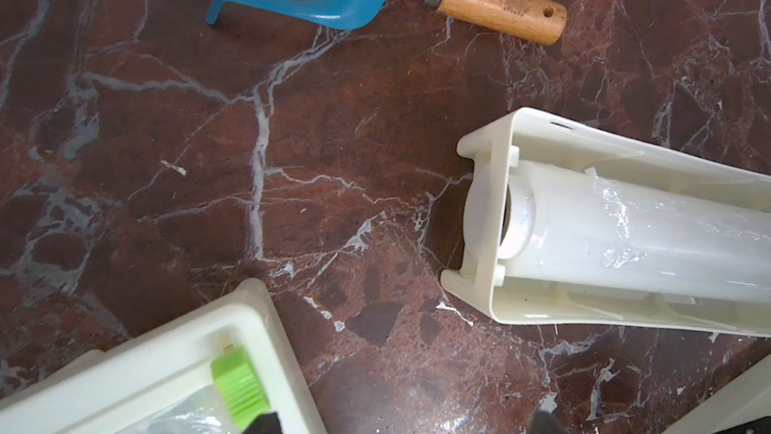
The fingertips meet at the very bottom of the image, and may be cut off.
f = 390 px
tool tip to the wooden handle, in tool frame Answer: 1.6 inches right, 3.6 inches up, 6.9 inches forward.
